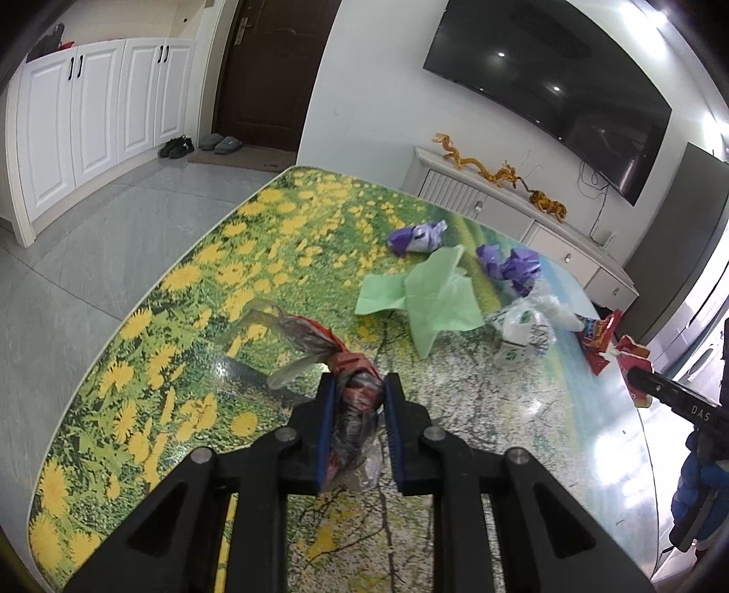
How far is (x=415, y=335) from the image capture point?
200mm

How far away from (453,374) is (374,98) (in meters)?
1.42

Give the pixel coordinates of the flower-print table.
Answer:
(191, 292)

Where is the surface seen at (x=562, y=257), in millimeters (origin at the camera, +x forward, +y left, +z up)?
(1232, -1110, 277)

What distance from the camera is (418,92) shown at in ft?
3.45

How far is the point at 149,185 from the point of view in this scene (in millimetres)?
1152

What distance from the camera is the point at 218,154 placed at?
160.7 centimetres

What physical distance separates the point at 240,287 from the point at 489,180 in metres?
1.36

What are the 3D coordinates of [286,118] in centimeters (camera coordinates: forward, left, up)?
(169.3, 55.3, 141.1)

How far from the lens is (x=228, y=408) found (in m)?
0.14

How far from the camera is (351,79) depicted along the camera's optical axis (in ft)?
3.45

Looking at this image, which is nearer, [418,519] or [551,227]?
[418,519]

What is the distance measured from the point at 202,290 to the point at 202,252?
0.05 m

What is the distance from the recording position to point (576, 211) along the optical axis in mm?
1299

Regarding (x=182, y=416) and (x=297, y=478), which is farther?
(x=182, y=416)

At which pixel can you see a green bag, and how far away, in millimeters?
(428, 297), 190 millimeters

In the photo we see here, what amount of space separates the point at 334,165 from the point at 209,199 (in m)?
0.69

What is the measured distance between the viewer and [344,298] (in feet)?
0.74

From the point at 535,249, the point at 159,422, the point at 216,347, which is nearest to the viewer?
the point at 159,422
